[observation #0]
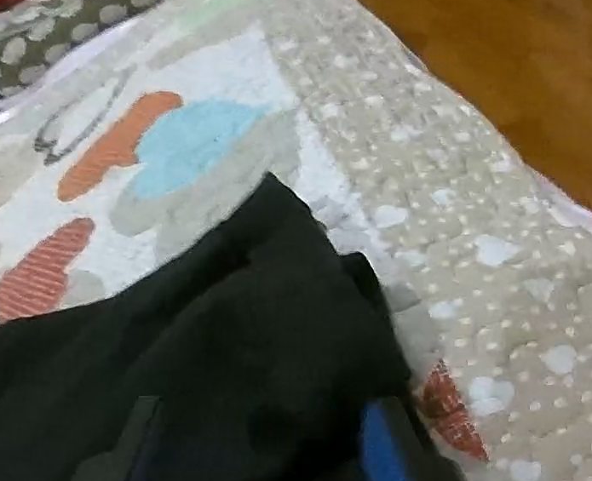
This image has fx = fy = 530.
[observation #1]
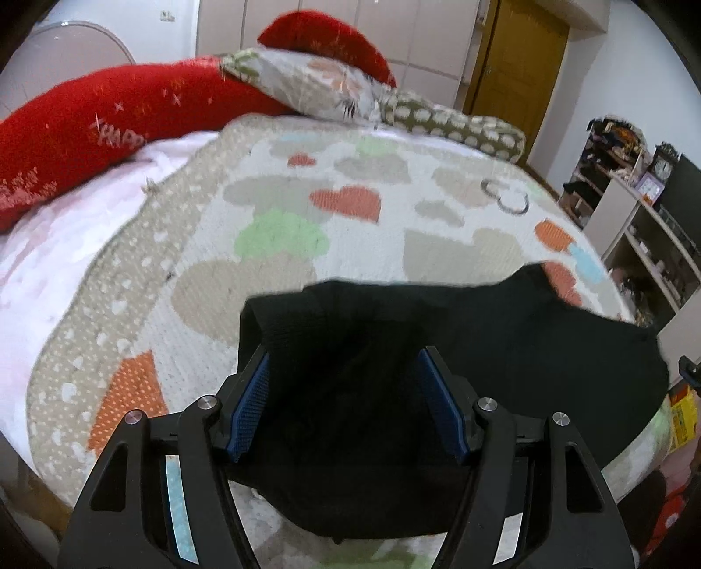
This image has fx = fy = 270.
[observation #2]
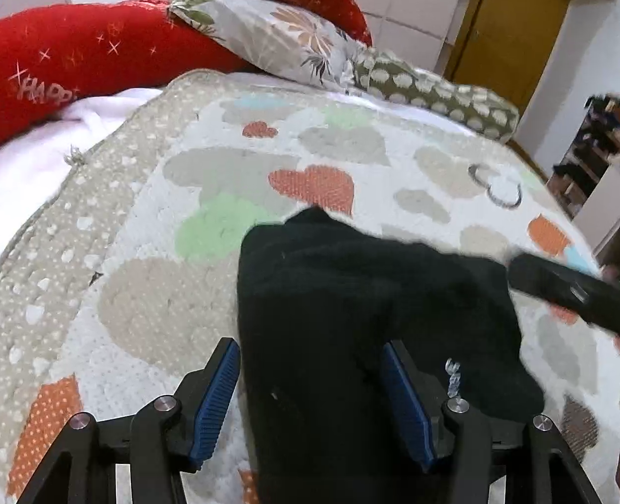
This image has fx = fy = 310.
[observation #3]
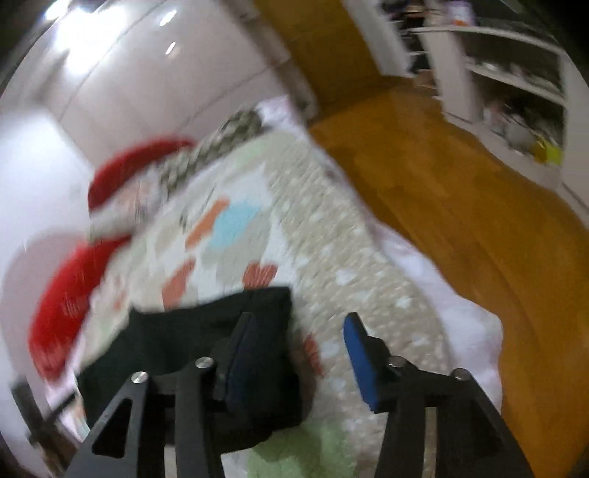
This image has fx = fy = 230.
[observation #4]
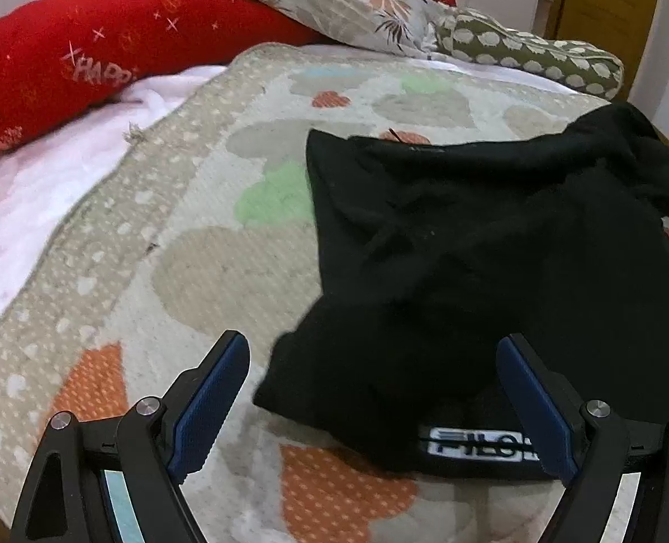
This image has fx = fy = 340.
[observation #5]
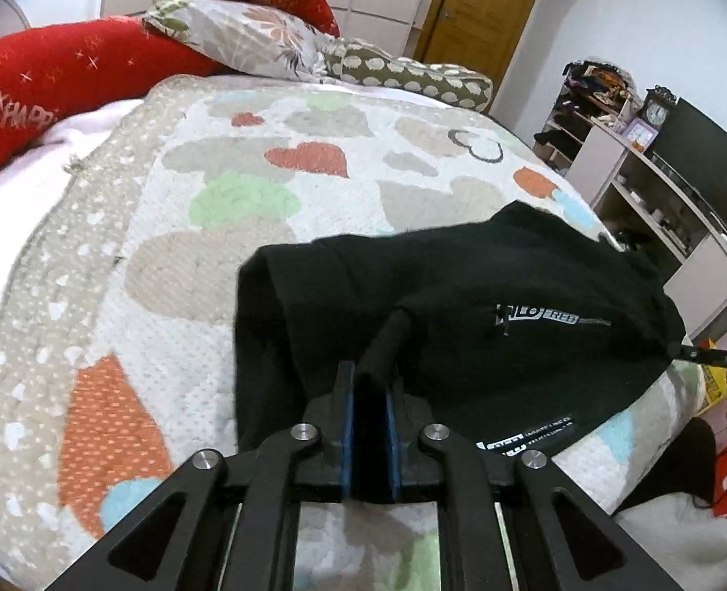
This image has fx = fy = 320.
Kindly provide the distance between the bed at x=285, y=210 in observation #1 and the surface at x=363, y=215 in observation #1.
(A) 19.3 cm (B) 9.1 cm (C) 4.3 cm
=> (B) 9.1 cm
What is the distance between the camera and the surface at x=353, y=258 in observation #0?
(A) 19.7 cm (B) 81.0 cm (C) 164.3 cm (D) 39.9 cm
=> (A) 19.7 cm
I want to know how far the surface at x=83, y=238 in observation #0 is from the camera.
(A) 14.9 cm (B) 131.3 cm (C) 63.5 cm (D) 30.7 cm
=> (D) 30.7 cm
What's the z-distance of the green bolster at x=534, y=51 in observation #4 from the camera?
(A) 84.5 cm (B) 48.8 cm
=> (B) 48.8 cm
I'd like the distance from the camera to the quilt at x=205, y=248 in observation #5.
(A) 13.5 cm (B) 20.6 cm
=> (B) 20.6 cm
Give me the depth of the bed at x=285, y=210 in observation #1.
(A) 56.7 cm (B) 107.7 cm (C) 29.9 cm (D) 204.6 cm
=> (C) 29.9 cm
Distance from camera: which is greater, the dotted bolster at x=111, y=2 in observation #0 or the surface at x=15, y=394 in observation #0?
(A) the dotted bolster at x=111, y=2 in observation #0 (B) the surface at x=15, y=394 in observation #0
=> (A) the dotted bolster at x=111, y=2 in observation #0
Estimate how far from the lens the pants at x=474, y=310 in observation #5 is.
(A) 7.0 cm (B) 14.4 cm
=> (B) 14.4 cm
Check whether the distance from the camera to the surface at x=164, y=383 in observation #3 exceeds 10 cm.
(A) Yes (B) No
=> (B) No
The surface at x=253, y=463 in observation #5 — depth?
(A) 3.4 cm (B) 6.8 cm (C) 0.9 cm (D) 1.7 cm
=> (B) 6.8 cm
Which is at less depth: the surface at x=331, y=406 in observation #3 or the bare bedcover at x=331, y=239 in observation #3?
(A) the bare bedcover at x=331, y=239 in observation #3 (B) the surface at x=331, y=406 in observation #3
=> (B) the surface at x=331, y=406 in observation #3
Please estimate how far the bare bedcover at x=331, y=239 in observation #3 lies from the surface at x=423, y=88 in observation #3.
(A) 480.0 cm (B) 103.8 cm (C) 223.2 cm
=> (C) 223.2 cm
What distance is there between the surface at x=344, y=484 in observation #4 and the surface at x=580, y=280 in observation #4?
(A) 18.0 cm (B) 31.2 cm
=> (A) 18.0 cm
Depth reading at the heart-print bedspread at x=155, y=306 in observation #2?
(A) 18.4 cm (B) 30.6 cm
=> (A) 18.4 cm
